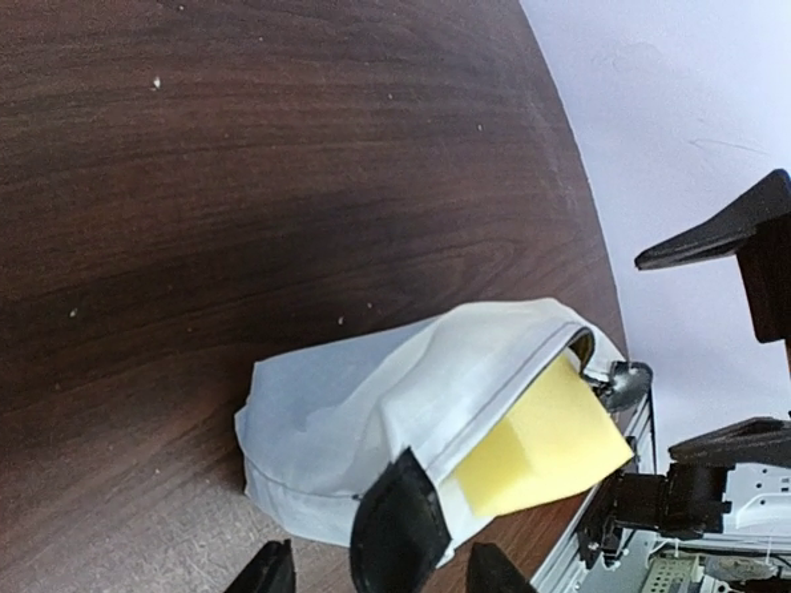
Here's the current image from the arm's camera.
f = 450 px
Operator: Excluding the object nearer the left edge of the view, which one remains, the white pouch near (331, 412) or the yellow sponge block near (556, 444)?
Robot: The yellow sponge block.
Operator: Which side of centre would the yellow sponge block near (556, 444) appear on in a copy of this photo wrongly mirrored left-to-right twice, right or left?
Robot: Right.
